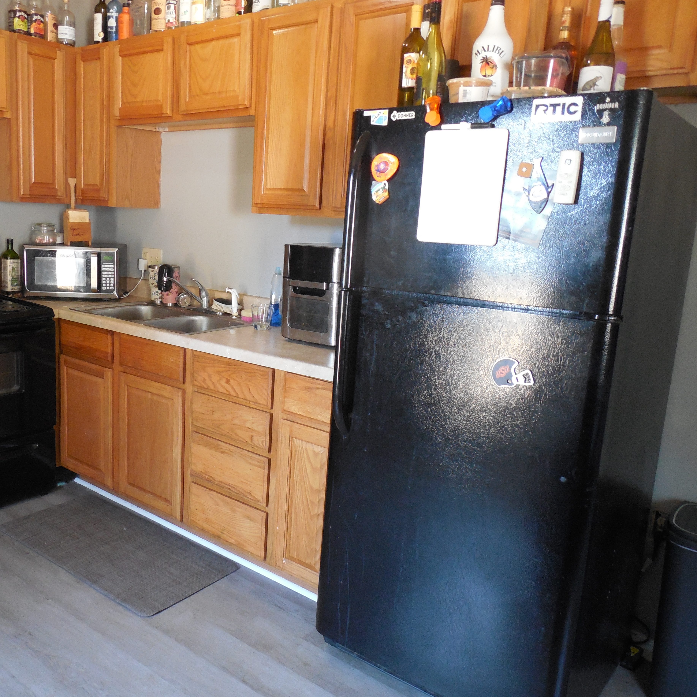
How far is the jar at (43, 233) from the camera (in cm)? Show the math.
Opposite edges: (30, 234), (56, 234)
Real size: about 14.1 cm
Size in the image = 56 - 30 = 26 px
Focal length: about 670 px
Distance from the camera = focal length * real size / size in the image = 670 * 14.1 / 26 = 363.3 cm
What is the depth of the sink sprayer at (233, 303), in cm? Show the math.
Opposite edges: (228, 287), (235, 316)
Real size: about 14.3 cm
Size in the image = sqrt((235 - 228)^2 + (316 - 287)^2) = 30 px
Distance from the camera = focal length * real size / size in the image = 670 * 14.3 / 30 = 319.4 cm
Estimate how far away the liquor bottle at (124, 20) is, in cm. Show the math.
Opposite edges: (127, 0), (127, 38)
Real size: about 18.2 cm
Size in the image = 38 - 0 = 38 px
Distance from the camera = focal length * real size / size in the image = 670 * 18.2 / 38 = 320.9 cm
